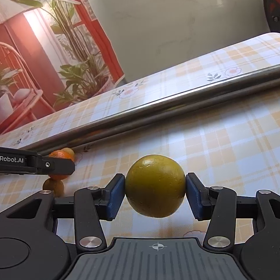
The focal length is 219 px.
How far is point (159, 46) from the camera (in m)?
1.28
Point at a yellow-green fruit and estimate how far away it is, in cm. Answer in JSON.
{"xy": [154, 190], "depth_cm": 12.0}
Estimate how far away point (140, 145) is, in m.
0.27
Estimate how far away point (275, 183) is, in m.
0.16
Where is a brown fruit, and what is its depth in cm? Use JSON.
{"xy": [53, 185], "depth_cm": 24.1}
